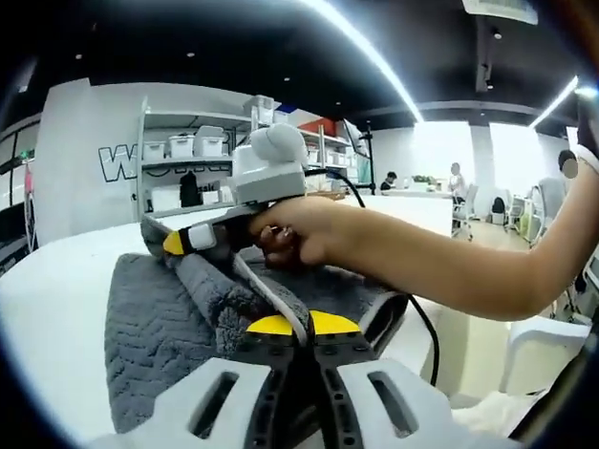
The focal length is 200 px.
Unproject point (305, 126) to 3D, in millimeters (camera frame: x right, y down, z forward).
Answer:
(126, -2203, 4201)

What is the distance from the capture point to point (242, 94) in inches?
115.70

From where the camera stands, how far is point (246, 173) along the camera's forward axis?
18.3 centimetres

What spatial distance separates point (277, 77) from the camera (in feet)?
8.984

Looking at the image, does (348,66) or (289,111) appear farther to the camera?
(289,111)

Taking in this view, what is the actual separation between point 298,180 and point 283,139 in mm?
42

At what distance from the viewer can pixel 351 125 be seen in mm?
1940

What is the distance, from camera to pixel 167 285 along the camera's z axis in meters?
0.191

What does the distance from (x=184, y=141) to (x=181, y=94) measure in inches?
45.52

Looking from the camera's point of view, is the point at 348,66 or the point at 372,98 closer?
the point at 348,66

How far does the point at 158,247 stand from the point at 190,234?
0.132m

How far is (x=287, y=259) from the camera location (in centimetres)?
19.3

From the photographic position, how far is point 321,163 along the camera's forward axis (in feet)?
11.620

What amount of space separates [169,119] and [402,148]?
5360mm

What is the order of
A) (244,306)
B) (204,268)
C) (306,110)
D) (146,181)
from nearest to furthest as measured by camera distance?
(244,306), (204,268), (146,181), (306,110)

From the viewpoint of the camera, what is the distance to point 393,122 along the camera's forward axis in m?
4.641

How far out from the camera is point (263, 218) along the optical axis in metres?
0.188

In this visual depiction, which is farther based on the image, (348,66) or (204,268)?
(348,66)

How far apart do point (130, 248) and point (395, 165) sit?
5.773 meters

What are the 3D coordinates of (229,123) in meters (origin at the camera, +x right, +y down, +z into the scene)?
(-1.011, -1.455, 2.557)

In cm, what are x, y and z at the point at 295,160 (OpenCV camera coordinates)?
(-0.4, -6.2, 19.0)

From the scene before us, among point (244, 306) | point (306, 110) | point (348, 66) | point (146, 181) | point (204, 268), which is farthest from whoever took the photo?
point (306, 110)

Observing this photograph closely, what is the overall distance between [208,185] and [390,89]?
156.01 inches
